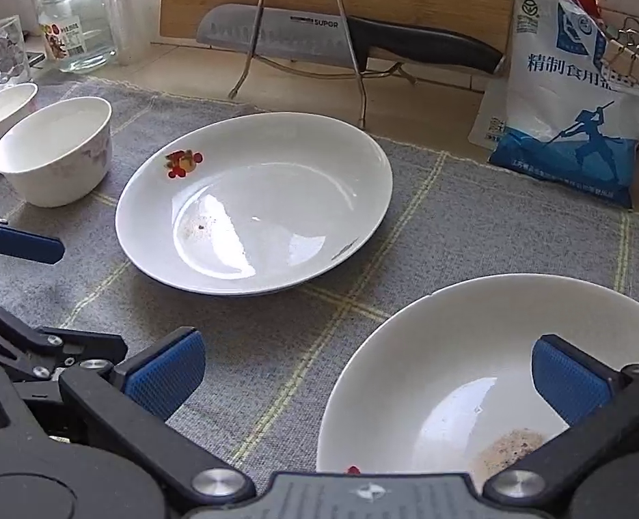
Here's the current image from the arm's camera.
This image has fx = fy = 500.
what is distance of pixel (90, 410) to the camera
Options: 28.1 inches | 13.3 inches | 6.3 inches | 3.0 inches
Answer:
3.0 inches
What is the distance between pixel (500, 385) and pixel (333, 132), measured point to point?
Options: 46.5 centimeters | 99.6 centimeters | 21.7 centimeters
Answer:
21.7 centimeters
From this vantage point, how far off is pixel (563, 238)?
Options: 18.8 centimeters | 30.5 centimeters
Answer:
30.5 centimeters
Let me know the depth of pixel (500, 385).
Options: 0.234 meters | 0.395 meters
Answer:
0.234 meters
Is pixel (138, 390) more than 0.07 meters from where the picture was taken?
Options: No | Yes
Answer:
Yes
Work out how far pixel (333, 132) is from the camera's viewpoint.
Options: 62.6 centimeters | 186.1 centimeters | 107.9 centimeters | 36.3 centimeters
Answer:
36.3 centimeters
